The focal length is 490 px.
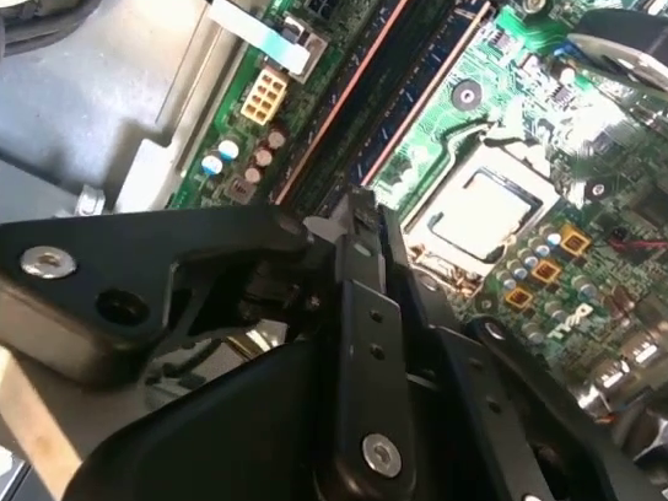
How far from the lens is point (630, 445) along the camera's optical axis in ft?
0.672

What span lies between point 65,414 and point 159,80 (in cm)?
17.1

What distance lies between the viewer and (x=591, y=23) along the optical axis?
14.0 centimetres

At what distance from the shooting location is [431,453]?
0.076 m

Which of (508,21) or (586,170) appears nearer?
(508,21)

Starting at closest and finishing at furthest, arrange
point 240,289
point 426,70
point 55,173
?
point 240,289 → point 426,70 → point 55,173

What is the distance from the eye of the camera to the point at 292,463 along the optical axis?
0.064 meters

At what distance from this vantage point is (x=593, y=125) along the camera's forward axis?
19.4 centimetres

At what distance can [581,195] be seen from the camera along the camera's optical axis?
0.211 metres

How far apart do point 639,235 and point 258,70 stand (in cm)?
18.6

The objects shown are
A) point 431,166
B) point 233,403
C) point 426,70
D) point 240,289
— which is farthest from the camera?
point 431,166

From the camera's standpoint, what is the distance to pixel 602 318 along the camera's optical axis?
24.9 cm

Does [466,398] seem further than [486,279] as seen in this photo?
No

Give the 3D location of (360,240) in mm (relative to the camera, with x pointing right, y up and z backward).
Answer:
(7, 3, -127)

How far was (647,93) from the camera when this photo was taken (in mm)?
128

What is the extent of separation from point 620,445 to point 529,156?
132 mm

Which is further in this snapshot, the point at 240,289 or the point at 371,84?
the point at 371,84

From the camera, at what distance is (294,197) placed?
0.663ft

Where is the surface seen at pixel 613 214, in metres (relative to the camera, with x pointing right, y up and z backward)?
(0.127, 0.016, -0.216)

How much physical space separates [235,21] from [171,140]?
72mm

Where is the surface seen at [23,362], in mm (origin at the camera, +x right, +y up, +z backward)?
(-42, -15, -67)

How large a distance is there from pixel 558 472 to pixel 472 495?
0.103 ft

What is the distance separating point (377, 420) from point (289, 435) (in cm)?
1.2
